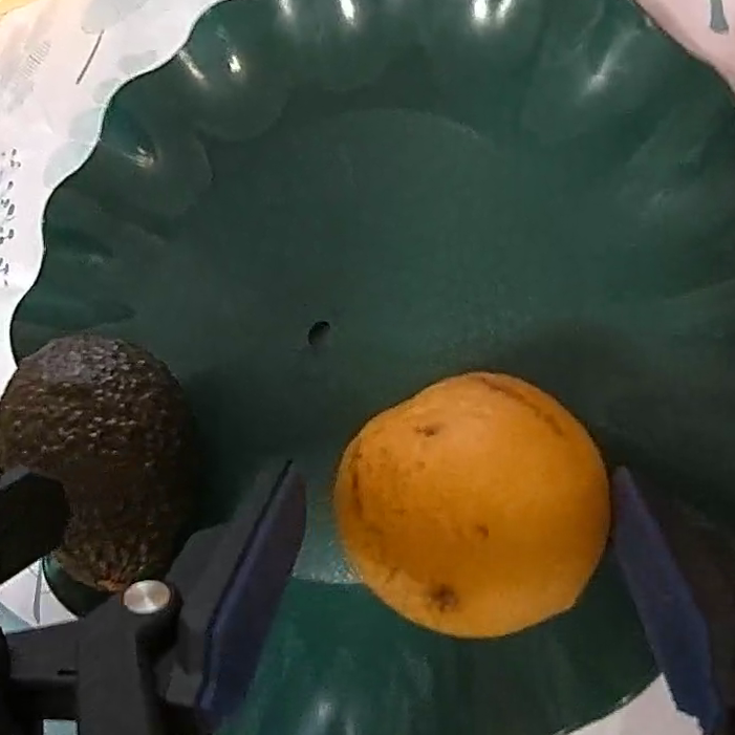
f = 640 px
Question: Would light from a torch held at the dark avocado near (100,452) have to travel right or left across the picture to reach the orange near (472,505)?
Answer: Right

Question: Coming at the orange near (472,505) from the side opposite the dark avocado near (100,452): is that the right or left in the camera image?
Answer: Right

